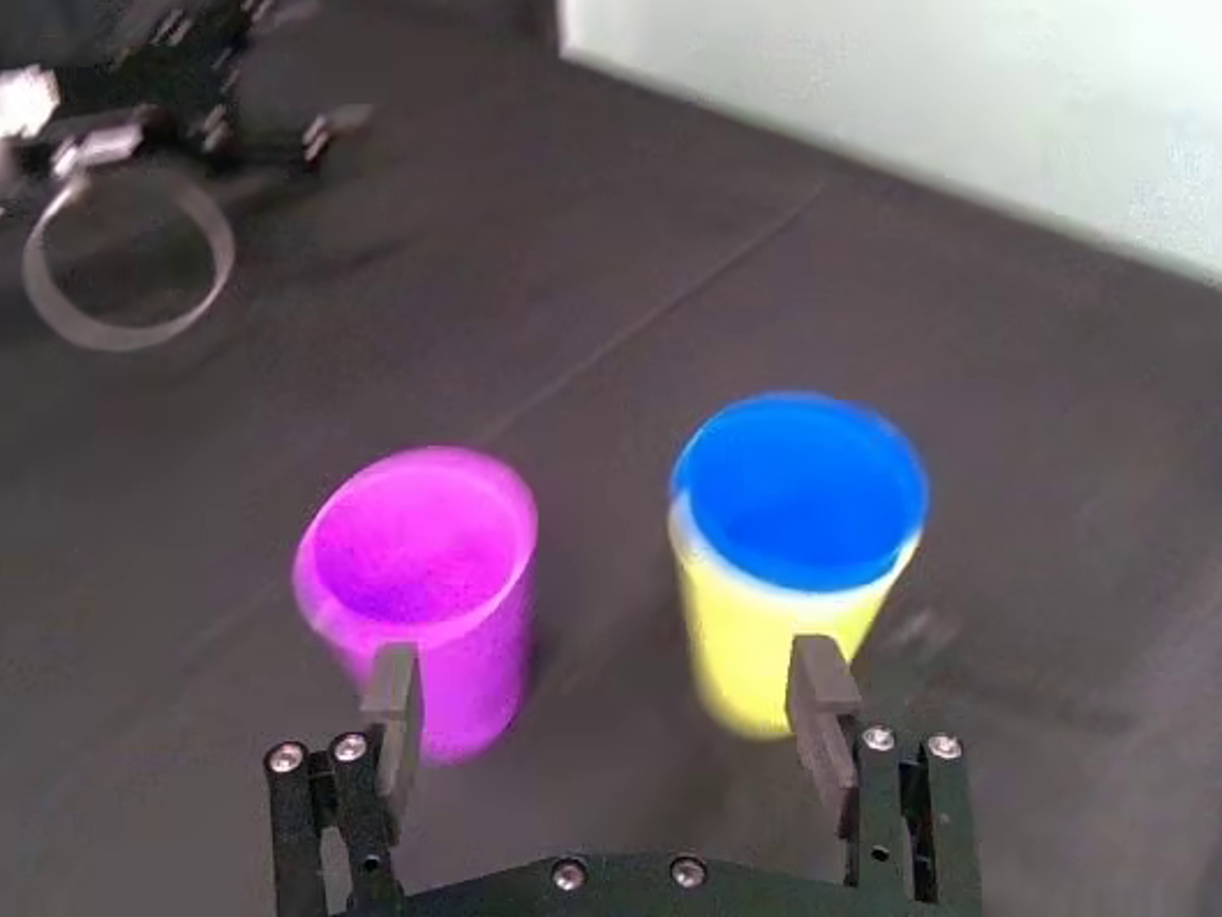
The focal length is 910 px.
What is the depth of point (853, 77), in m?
0.837
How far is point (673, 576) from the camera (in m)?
0.339
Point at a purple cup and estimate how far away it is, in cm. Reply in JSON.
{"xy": [416, 553], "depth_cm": 29.5}
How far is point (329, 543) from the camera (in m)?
0.264
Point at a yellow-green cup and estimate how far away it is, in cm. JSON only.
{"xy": [798, 513], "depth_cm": 27.7}
